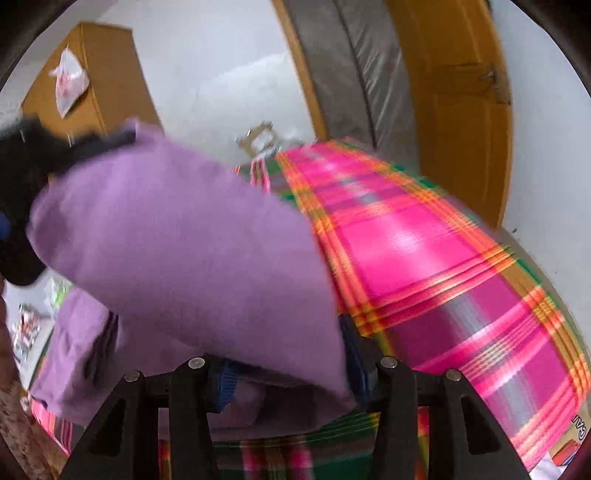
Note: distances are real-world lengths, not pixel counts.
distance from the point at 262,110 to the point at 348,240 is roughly one hundred thirty-three centimetres
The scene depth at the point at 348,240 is twenty-two centimetres.
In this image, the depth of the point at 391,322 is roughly fourteen centimetres.
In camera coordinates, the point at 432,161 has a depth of one hundred thirty-one centimetres.
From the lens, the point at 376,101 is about one hundred thirty centimetres away.
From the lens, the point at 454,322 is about twelve centimetres away.
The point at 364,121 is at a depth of one hundred forty-two centimetres.
